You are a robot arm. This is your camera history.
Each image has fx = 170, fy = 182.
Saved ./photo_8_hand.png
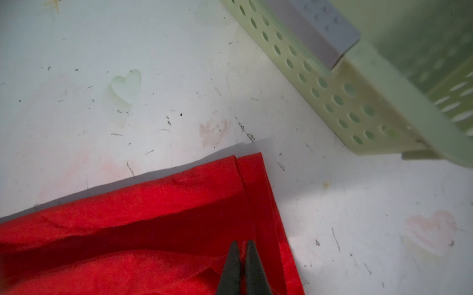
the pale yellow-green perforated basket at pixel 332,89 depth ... 10 centimeters
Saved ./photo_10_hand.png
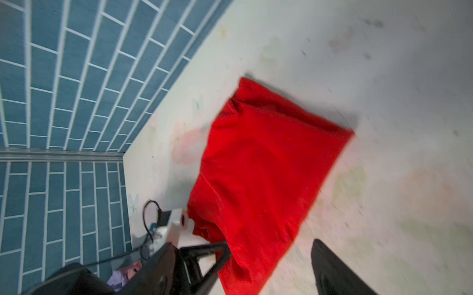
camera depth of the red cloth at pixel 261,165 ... 26 centimeters
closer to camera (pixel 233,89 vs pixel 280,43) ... pixel 280,43
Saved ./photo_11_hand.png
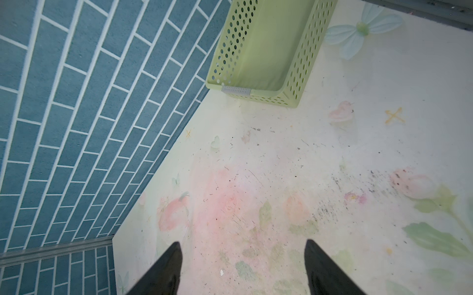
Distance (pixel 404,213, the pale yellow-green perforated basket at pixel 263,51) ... 39 centimeters
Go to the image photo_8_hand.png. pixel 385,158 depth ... 14 centimeters
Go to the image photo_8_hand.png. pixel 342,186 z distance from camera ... 14 centimeters
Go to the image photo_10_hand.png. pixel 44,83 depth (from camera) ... 38 centimeters
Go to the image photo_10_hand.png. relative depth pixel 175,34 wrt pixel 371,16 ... 19 centimeters
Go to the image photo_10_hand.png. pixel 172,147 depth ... 46 centimeters
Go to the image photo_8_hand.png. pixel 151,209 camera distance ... 15 centimeters
